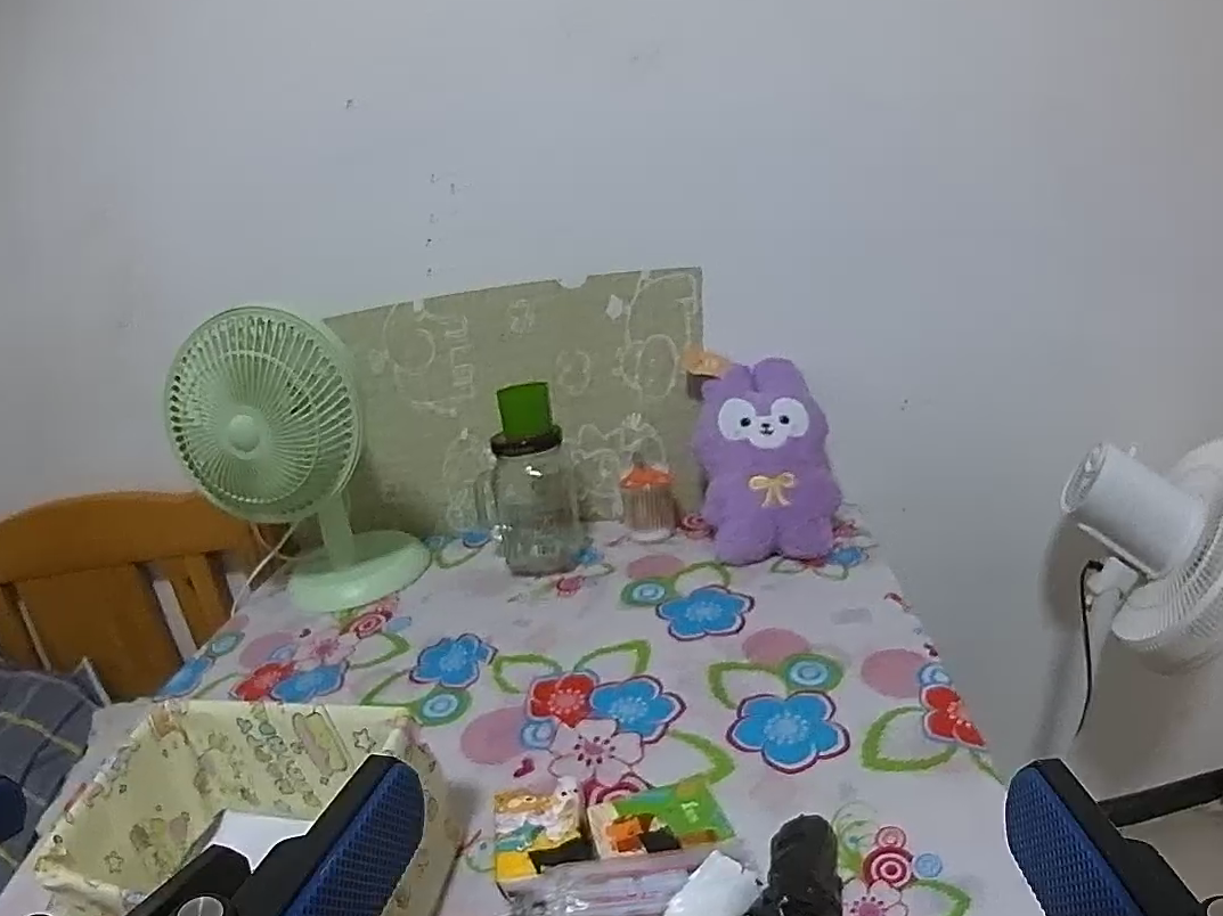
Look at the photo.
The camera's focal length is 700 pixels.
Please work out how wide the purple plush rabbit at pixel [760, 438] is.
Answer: 12.3 centimeters
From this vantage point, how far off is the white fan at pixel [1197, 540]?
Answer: 63.8 centimeters
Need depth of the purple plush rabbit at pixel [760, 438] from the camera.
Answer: 69.0 centimeters
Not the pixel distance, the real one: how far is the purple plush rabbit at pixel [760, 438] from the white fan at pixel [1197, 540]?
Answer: 49.6 centimeters
